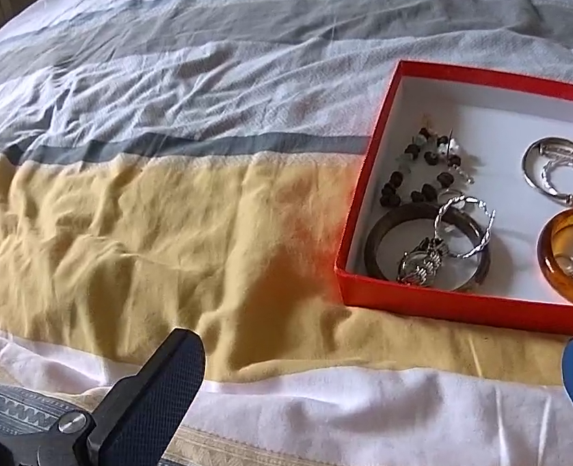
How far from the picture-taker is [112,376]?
217 mm

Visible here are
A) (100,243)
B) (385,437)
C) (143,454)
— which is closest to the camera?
(143,454)

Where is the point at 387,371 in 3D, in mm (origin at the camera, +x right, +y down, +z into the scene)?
(45, 66, 188)

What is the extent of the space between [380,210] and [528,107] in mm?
166

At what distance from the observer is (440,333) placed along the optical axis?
0.205 m

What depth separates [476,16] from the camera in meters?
0.434

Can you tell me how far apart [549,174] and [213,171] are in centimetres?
25.3

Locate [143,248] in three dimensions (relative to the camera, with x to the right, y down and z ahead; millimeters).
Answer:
(-99, 11, 278)

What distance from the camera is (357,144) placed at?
1.023 feet

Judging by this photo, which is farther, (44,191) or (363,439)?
(44,191)

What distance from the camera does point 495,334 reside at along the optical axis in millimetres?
197

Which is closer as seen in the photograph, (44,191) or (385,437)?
(385,437)

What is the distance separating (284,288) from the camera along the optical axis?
23.7 cm

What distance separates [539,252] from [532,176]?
2.74 inches

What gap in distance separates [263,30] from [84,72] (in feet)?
0.811

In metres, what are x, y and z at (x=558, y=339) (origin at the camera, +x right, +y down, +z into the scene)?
(0.141, 0.060, 0.185)

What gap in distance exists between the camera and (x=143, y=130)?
36.7 centimetres

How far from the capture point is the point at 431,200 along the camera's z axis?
26.9 centimetres

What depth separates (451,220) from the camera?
0.253 meters

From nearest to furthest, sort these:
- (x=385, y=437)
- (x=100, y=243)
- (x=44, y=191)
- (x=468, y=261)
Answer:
(x=385, y=437) → (x=468, y=261) → (x=100, y=243) → (x=44, y=191)

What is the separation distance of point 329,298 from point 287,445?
91 mm

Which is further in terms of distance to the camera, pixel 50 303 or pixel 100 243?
pixel 100 243
